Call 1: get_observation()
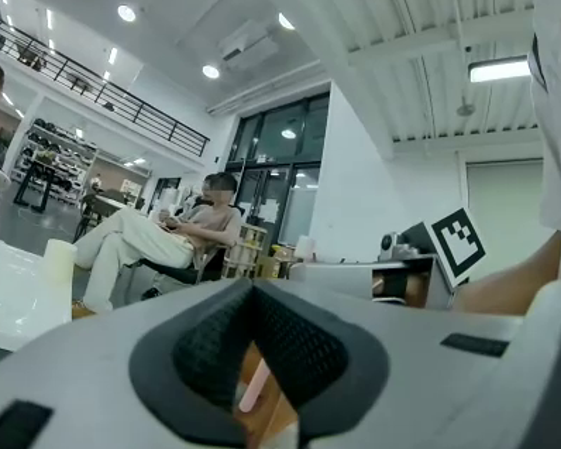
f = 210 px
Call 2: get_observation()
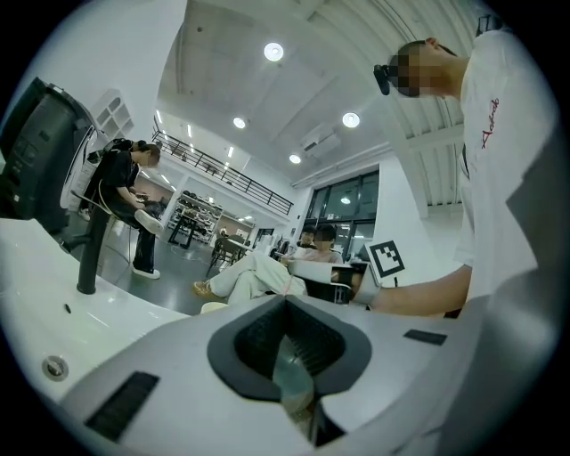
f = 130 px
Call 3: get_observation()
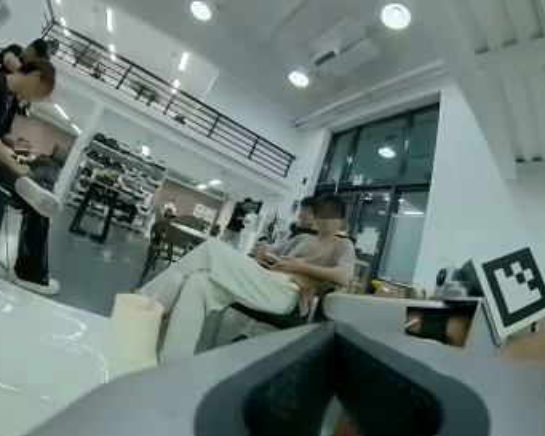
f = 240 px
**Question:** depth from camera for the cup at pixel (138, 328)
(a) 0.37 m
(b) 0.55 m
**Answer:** (a)

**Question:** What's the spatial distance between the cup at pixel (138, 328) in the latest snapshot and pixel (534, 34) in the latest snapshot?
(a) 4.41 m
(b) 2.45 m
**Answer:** (b)

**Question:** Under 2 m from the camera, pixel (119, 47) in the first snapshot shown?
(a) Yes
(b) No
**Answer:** (b)

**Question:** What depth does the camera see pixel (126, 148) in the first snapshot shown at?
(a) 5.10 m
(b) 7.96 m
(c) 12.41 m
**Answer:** (a)

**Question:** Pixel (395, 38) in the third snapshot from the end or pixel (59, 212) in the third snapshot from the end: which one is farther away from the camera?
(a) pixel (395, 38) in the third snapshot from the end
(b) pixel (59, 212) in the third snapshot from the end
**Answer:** (b)

